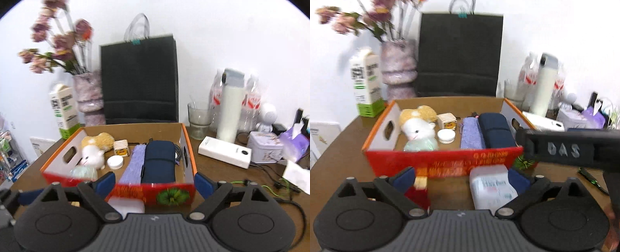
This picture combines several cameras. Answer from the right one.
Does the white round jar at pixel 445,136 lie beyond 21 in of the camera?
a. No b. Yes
a
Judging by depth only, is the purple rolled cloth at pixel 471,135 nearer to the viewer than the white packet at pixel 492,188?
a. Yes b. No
b
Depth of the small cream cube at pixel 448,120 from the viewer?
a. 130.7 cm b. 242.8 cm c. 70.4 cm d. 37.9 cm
d
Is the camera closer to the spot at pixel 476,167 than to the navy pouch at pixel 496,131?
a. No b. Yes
b
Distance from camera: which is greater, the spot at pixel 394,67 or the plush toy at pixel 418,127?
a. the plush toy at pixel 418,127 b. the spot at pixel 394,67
b
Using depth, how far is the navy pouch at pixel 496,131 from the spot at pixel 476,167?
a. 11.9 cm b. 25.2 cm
a
